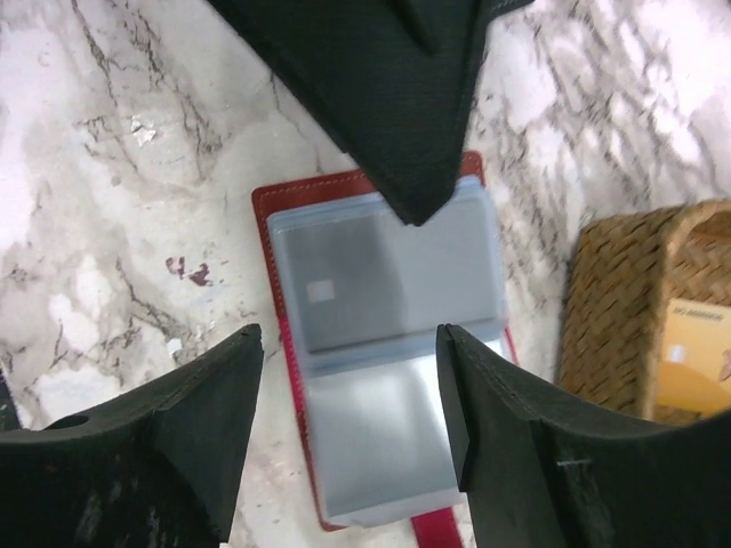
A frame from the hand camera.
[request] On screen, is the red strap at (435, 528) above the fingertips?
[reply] no
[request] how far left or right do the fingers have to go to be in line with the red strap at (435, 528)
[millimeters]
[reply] right by 38
